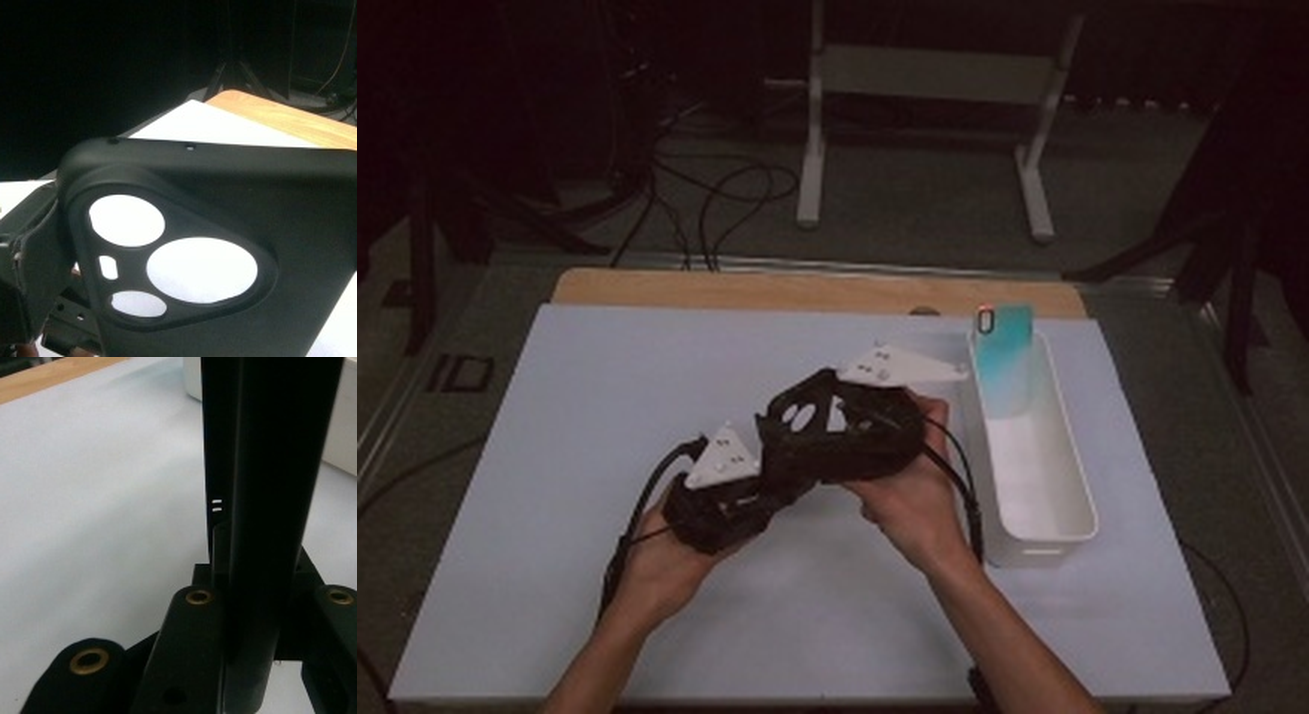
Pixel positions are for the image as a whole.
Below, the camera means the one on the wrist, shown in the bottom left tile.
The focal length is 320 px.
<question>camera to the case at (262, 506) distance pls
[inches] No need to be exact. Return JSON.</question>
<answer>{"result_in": 2}</answer>
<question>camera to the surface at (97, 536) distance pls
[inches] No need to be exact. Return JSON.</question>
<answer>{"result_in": 10}</answer>
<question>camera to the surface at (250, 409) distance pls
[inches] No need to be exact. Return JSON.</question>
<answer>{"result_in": 2}</answer>
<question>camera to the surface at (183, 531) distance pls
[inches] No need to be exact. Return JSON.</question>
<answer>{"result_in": 10}</answer>
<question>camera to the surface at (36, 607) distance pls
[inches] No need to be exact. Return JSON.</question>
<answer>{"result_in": 8}</answer>
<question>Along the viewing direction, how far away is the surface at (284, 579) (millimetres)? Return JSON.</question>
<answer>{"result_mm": 65}</answer>
